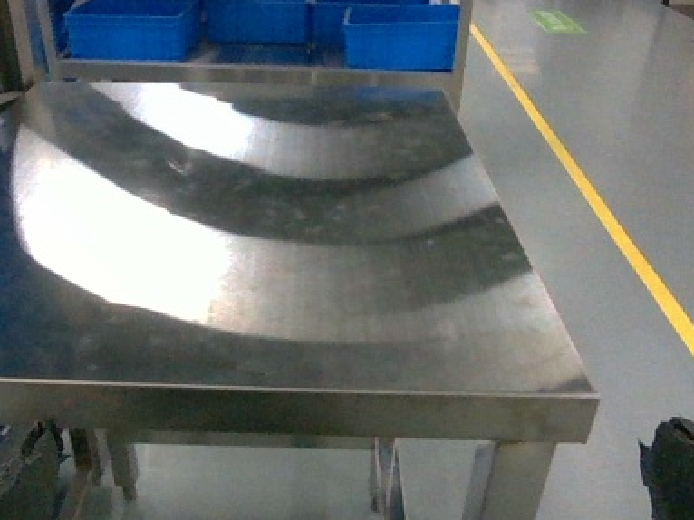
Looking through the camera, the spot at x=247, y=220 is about 635 millimeters away.
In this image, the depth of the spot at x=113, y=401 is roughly 420 millimeters.
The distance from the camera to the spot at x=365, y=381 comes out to 439 millimeters.
